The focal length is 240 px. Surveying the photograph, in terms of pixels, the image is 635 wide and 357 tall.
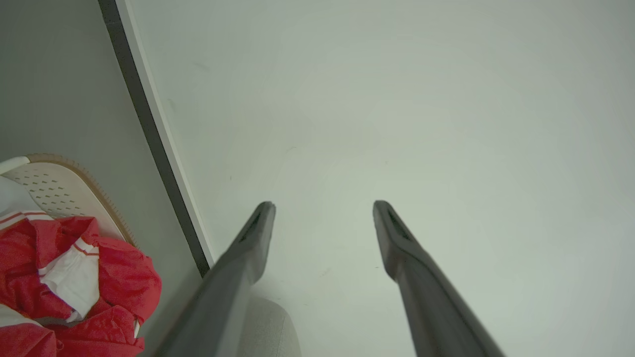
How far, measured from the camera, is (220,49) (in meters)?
0.521

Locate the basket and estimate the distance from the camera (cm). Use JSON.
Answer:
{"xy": [54, 185], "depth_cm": 32.7}

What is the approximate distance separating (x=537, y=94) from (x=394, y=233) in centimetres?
66.7

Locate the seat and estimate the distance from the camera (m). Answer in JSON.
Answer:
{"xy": [268, 325], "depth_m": 0.653}

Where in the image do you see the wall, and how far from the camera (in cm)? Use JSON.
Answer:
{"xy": [397, 99], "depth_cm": 54.5}

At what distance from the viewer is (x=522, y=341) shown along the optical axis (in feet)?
2.913

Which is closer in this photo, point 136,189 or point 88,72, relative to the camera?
point 88,72

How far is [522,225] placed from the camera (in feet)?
2.179

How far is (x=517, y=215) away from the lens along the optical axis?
25.68 inches

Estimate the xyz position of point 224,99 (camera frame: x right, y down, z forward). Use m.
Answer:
(-0.218, -0.209, 0.570)

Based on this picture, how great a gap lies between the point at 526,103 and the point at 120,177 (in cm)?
93.7

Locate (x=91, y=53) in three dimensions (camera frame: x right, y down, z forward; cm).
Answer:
(-46.6, -27.8, 47.5)

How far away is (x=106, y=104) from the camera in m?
0.513

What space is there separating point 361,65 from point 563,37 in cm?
41.5

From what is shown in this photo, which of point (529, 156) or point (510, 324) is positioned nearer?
point (529, 156)

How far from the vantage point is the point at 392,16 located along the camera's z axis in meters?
0.473

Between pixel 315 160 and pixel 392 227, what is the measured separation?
0.544 meters

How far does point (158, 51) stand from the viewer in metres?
0.530

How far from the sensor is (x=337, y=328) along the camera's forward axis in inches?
36.65

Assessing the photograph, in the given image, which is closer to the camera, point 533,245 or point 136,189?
point 136,189
